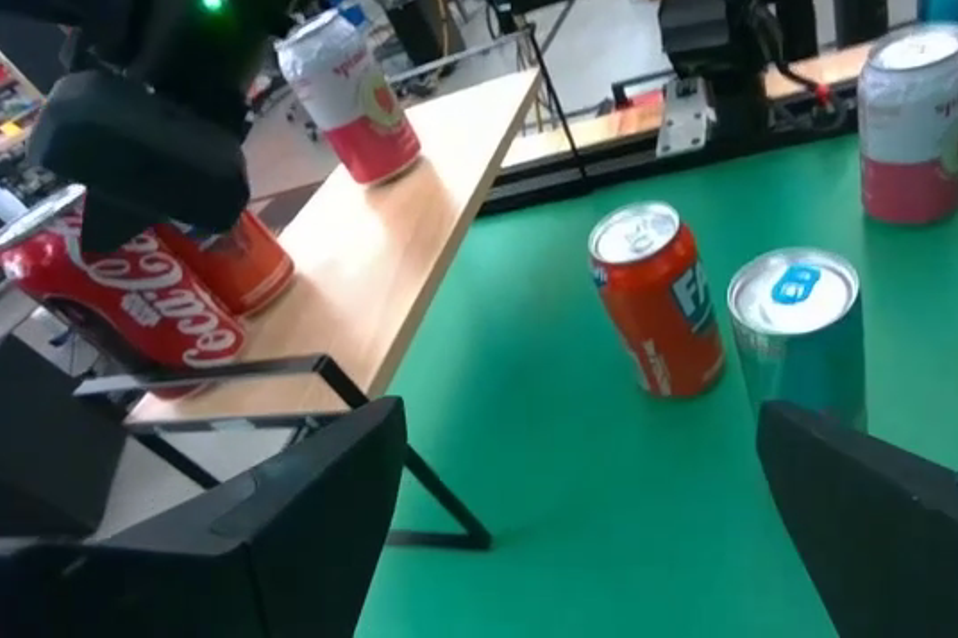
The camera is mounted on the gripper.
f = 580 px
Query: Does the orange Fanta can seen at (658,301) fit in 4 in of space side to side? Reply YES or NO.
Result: YES.
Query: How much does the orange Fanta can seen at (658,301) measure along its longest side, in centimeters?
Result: 13.0 cm.
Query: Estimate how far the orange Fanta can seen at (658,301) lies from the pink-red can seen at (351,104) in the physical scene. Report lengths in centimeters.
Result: 27.4 cm.
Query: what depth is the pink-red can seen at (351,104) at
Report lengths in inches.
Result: 17.0 in.
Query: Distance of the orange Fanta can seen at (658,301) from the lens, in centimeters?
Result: 33.5 cm.
